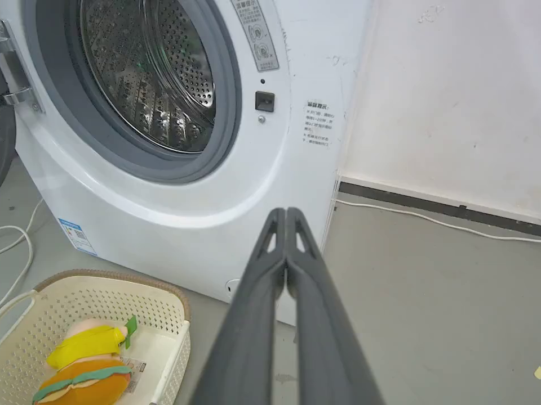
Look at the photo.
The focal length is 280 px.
Q: How far from the camera would you say the orange plush toy near 88,387 is? Reply in plain English.
A: The orange plush toy near 88,387 sits about 42.9cm away.
Q: What is the distance between the camera and the basket near 168,320? Reply in plain English.
A: That's 55.7cm.
Q: Looking at this photo, is the spot at 424,305 or the spot at 61,20 farther from where the picture was taken? Reply in plain English.
A: The spot at 424,305, it's more distant.
Q: Less than 100cm from the camera: is that where the yellow-topped plush toy near 85,344 is?
A: yep
